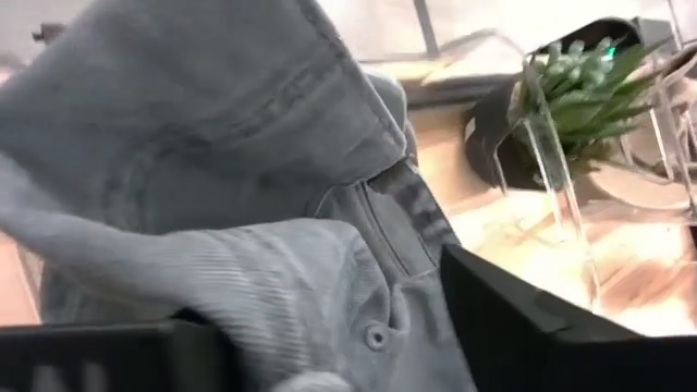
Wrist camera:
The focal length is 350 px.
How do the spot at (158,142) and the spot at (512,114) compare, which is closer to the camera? the spot at (158,142)
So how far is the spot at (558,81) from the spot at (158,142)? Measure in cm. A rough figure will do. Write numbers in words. twenty-three centimetres
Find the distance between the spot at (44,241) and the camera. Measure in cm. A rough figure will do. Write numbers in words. seven centimetres
